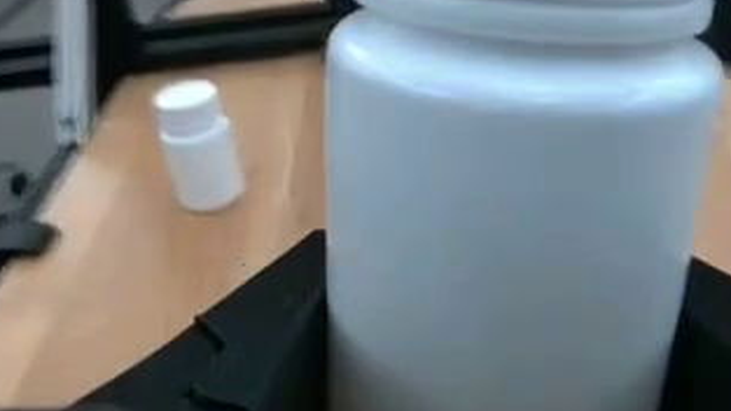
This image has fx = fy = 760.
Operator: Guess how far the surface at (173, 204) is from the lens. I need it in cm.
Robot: about 47 cm
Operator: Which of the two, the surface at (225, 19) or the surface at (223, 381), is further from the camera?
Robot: the surface at (225, 19)
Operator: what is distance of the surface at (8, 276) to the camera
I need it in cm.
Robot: about 43 cm
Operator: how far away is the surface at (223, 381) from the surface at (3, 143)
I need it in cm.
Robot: about 251 cm
